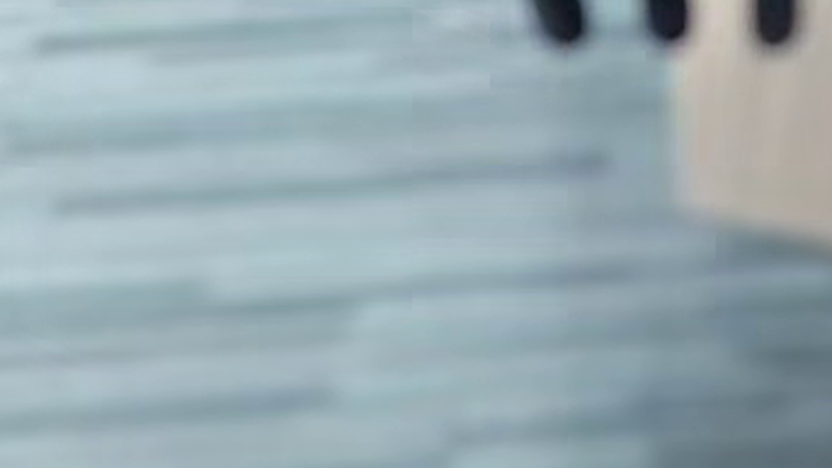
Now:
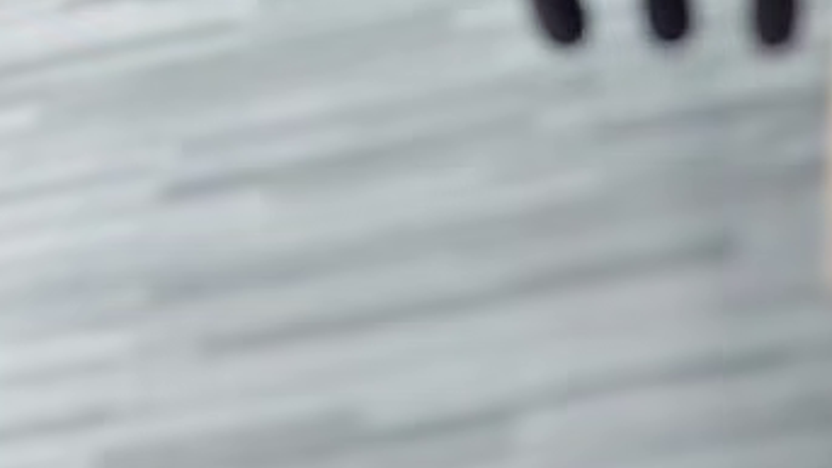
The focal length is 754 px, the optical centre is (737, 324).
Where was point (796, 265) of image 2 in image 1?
[660, 188]
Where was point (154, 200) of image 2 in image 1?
[21, 50]
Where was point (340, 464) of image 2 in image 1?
[172, 331]
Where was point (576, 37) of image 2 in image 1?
on the gripper
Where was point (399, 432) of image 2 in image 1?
[236, 307]
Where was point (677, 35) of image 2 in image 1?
on the gripper
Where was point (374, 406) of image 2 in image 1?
[215, 278]
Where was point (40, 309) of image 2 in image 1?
out of view
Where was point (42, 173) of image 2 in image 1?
out of view
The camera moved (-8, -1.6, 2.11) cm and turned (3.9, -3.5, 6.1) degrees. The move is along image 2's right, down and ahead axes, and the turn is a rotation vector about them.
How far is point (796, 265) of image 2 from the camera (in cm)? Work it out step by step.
Match in image 1: (660, 188)
Lens distortion: small
With the camera's turn undone = (660, 188) rotated by (-3.9, 3.5, -6.1) degrees = (696, 247)
Shift in x = 696 − 796 = -100 px
Pixels from centre = 696 − 737 = -41 px
Depth = (focal length × move right − pixels from centre × move ahead) ÷ shift = (754 × (-8) − (-41) × 2.11) ÷ (-100) = (-6032 − (-86.51)) ÷ (-100) = -5945.49 ÷ (-100) = 59.5 cm
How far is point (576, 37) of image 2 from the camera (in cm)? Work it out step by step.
Match in image 1: it moves with the camera, so can't triangulate
Depth ≈ 20.7 cm
